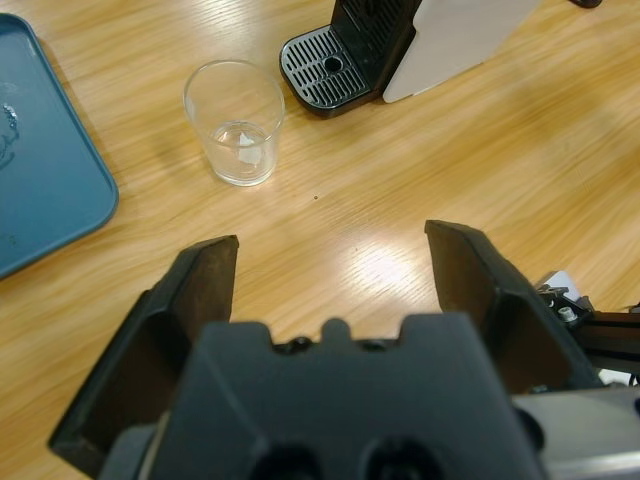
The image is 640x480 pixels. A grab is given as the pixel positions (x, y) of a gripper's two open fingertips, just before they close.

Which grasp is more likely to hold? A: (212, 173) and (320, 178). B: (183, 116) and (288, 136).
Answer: B

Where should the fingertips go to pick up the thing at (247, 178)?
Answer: [[179, 118], [290, 114]]

